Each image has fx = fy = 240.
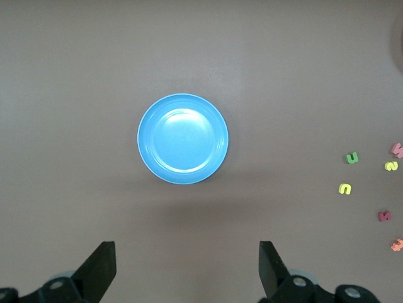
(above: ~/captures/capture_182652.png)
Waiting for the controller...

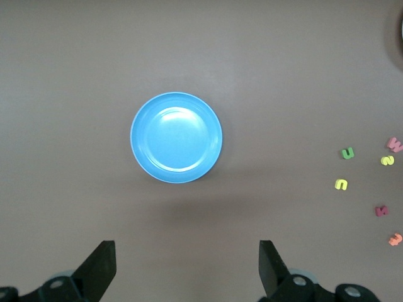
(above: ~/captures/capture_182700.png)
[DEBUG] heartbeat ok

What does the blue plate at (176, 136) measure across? I'd estimate 0.200 m.
